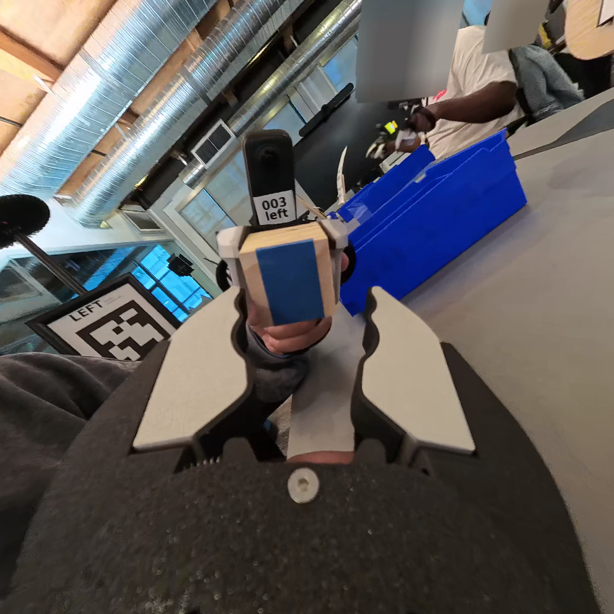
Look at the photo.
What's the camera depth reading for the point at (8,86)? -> About 227.0 cm.
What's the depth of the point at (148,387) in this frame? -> It's roughly 7.2 cm from the lens.
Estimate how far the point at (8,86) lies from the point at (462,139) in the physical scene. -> My estimate is 370.4 cm.
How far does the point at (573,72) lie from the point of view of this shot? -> It's about 105.1 cm away.
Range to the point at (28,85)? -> Roughly 235.9 cm from the viewpoint.
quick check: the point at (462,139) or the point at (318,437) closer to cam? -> The point at (318,437) is nearer the lens.
